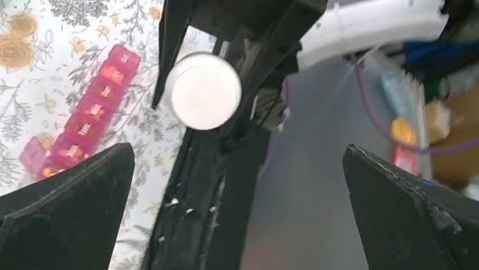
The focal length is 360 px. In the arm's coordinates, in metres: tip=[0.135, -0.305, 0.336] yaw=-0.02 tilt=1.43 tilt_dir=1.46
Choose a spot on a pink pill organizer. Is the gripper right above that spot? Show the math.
Pink pill organizer: pixel (93, 116)
Where the gripper would land: (79, 252)
Gap right in the picture: about -0.022 m (measured in the arm's xy plane; from this camera angle, the point appears right of the landing spot)
Gap up in the picture: about 0.146 m
Picture right, in the arm's axes = (cos(yaw), sin(yaw)) = (cos(-0.02), sin(-0.02)) = (1.000, -0.020)
Picture up, in the arm's axes = (-sin(yaw), cos(yaw)) = (0.020, 1.000)
Move = gap right * picture right + gap up * picture up = -0.022 * (1.000, -0.020) + 0.146 * (0.020, 1.000) = (-0.019, 0.146) m
Goal = tip + move = (0.135, -0.305) + (-0.019, 0.146) = (0.116, -0.159) m
Distance to move = sqrt((-0.019)^2 + 0.146^2) = 0.147 m
Lined up (within 0.02 m)? 0.147 >= 0.02, so no
